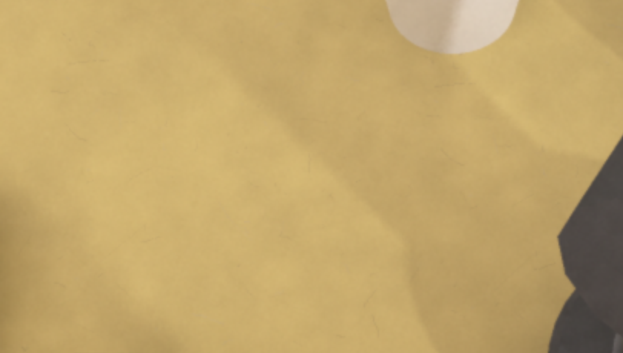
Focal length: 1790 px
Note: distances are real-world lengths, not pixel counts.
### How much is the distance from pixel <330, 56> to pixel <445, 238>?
It's about 0.12 m.

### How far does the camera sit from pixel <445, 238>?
Estimated at 0.79 m.

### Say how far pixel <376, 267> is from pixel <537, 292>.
Approximately 0.07 m.

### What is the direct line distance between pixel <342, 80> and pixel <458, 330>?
Looks like 0.15 m.

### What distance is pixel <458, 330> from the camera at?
Approximately 0.76 m.

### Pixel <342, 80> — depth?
Depth: 0.84 m.

